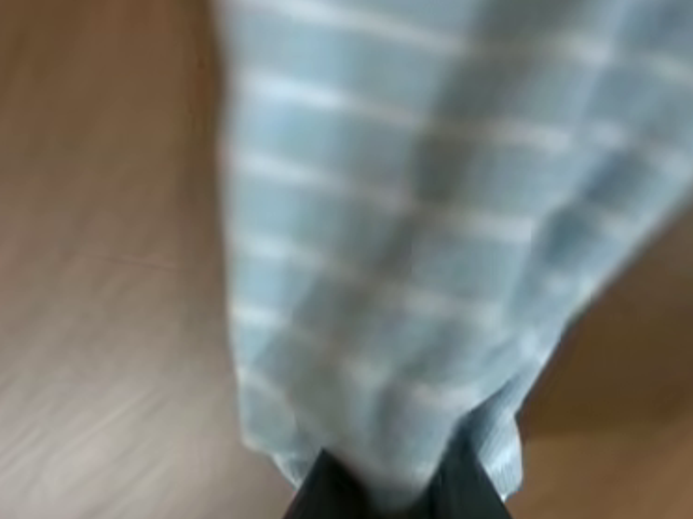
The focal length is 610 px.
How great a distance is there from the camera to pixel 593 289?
0.299ft

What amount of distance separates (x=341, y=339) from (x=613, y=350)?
0.044m

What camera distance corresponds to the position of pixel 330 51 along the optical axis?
8.3cm

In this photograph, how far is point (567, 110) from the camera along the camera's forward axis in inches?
3.20

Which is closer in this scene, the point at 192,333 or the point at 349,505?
the point at 349,505

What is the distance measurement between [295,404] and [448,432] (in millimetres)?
25

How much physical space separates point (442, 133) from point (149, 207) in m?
0.043

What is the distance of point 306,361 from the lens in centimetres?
9.5

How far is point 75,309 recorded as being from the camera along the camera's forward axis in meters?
0.098

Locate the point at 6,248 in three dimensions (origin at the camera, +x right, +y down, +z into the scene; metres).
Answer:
(-0.051, -0.002, 0.096)

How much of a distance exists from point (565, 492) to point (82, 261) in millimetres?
88

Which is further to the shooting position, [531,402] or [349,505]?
[531,402]

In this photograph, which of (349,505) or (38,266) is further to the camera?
(38,266)

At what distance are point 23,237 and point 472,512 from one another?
7.5 cm

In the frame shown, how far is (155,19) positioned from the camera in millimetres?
82

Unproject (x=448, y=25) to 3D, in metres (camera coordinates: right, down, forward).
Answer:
(0.014, -0.032, 0.081)

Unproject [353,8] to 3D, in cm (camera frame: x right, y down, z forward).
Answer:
(0.1, -3.4, 8.1)

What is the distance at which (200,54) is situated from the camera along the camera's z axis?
0.083 m

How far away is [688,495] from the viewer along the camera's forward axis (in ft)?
0.338

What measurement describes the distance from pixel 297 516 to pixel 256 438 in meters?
0.036

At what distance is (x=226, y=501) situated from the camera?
10.7cm
